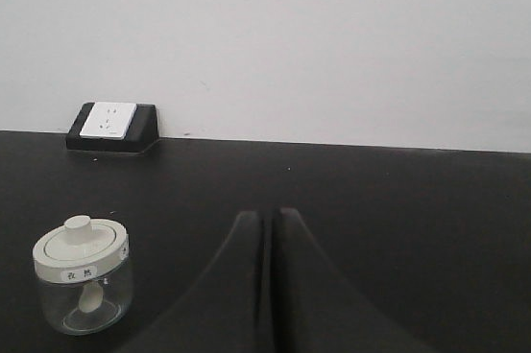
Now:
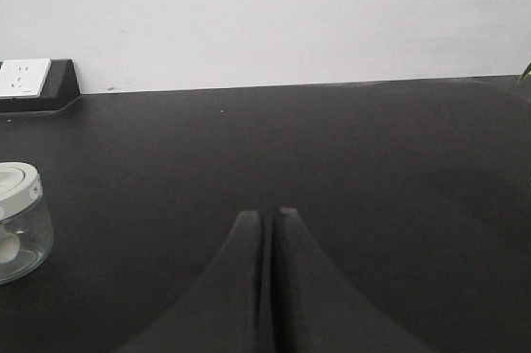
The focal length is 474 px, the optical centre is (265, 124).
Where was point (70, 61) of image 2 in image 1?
[153, 107]
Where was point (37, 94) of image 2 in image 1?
[122, 136]
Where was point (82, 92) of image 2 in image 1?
[160, 135]
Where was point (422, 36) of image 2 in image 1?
[501, 108]
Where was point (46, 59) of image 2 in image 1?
[132, 104]
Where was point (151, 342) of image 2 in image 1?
on the gripper
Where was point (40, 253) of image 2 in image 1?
[120, 307]
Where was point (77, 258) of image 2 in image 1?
[152, 316]
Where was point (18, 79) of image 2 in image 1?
[107, 120]
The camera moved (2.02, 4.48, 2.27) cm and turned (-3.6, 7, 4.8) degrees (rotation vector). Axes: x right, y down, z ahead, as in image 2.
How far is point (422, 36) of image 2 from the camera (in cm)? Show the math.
Same point in image 1: (501, 108)
Lens distortion: small
Corrected for the turn = (501, 108) rotated by (3.6, -7, -4.8) degrees = (430, 63)
Parallax in y = 63 - 36 = 27 px
Pixels from centre = 63 - 124 = -61 px
Depth = (focal length * move down - pixels from centre * move ahead) / parallax = (474 * 4.48 - (-61) * 2.27) / 27 = (2123.52 - (-138.47)) / 27 = 2261.99 / 27 = 83.8 cm
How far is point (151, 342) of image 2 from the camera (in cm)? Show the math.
Same point in image 1: it moves with the camera, so can't triangulate
Estimated depth ≈ 6.8 cm
